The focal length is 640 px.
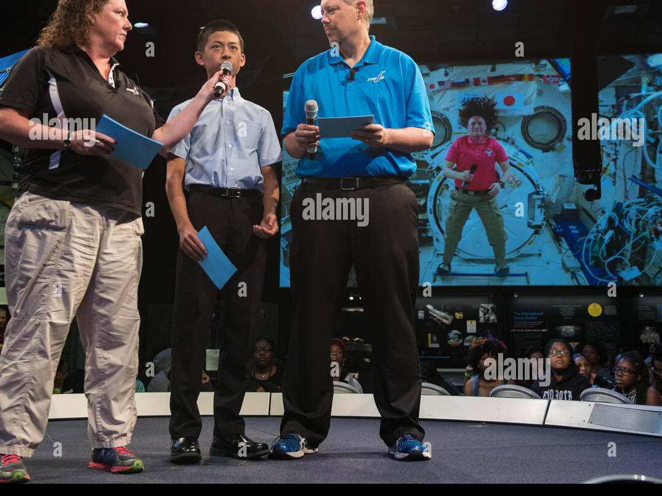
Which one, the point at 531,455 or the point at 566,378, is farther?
the point at 566,378

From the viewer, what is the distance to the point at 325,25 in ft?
7.34

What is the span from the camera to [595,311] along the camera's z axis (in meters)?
8.76

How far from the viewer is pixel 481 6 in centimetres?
672

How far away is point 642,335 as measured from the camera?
8.54 m

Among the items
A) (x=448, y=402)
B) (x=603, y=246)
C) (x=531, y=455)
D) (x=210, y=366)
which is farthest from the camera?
(x=603, y=246)

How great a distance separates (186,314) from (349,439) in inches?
33.6

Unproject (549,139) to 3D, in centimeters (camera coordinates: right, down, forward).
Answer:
(275, -137, 798)

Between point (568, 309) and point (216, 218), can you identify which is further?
point (568, 309)

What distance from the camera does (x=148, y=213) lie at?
787 cm

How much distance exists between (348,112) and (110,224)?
2.82 ft

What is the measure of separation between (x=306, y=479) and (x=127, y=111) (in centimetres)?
112

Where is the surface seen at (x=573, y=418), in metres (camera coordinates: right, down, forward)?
(1.11, 0.78, 2.93)

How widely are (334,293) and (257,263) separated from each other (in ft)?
0.92

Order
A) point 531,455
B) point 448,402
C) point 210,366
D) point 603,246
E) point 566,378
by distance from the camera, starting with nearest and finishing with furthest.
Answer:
point 531,455, point 448,402, point 566,378, point 210,366, point 603,246

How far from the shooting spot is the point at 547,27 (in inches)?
323

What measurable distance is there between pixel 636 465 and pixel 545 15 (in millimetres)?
7260

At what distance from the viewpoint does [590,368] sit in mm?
5285

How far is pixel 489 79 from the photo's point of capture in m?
8.17

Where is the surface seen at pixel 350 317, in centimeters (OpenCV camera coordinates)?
(29, 103, 937)

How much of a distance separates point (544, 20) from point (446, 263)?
3.33 m

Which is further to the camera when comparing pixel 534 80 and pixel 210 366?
pixel 534 80

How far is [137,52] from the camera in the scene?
20.3ft
